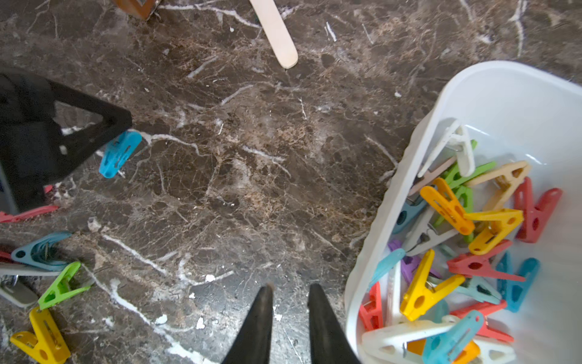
fingertip-to-blue clothespin @ (119, 154) distance (centimetres): 22.0
TCP advance needed to reach the white round-cornered storage box @ (503, 94) (centimetres): 11.8
the white round-cornered storage box @ (503, 94) side relative to gripper (left/right): right
Tool tip up/down in camera frame to the white round-cornered storage box @ (503, 94): up
